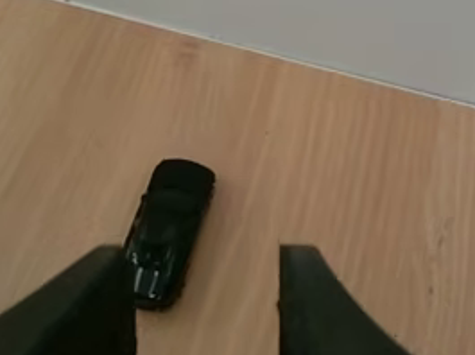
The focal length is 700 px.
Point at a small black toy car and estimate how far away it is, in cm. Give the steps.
Location: (174, 205)
Opposite edges: (133, 223), (194, 243)
Span in the image = sqrt((194 - 133)^2 + (243 - 223)^2) = 64 px
Actual span ≈ 2.7 cm
Distance = focal length * actual span / span in the image = 700 * 2.7 / 64 = 29.5 cm
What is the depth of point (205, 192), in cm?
29.7
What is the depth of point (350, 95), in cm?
34.5
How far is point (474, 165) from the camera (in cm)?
32.7
